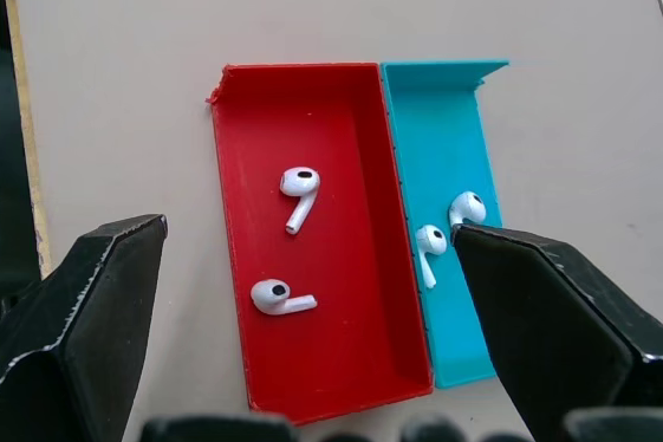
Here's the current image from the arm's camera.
<question>Considering only width, is the red tray seen at x=349, y=355 narrow enough to pass between fingers opened to 18 cm? (yes/no)</question>
<answer>Yes.</answer>
<question>With respect to the teal tray seen at x=441, y=148, does the red tray seen at x=349, y=355 appear down or up in the frame?</question>
<answer>Down.</answer>
